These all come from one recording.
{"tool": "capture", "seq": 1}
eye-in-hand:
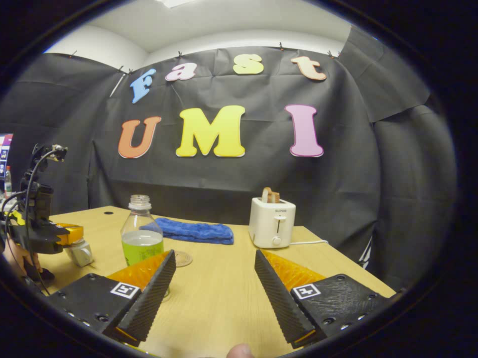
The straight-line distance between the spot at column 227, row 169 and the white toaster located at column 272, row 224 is 37.7 centimetres.
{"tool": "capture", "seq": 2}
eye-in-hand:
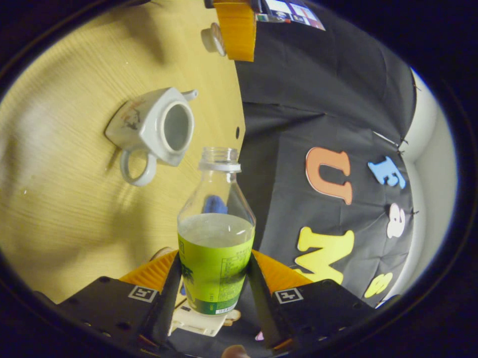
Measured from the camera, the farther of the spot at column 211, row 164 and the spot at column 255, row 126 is the spot at column 255, row 126.
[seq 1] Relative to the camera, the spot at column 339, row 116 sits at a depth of 65.3 centimetres.
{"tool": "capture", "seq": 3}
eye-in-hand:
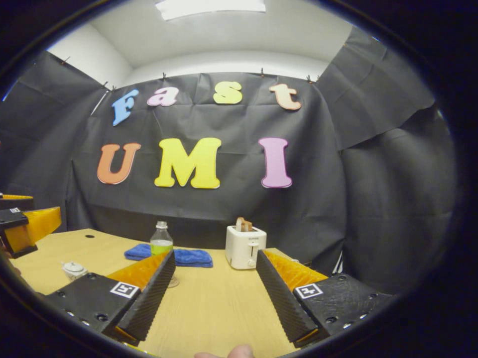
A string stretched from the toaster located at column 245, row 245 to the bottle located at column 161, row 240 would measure 28.4 centimetres.
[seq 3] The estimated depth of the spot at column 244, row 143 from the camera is 86.3 centimetres.
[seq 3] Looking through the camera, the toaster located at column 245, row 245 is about 50.6 centimetres away.
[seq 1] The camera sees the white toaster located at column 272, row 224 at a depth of 45.7 centimetres.
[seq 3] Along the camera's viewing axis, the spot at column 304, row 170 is 80.9 centimetres out.
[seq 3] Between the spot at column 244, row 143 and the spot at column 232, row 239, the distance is 57.2 centimetres.
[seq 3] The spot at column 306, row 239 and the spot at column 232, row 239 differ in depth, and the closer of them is the spot at column 232, row 239.
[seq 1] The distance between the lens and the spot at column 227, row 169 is 73.3 centimetres.
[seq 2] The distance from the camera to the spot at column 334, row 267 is 51.5 centimetres.
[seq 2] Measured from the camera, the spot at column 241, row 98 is 89.3 centimetres away.
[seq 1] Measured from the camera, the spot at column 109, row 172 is 81.7 centimetres away.
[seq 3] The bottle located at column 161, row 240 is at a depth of 34.8 centimetres.
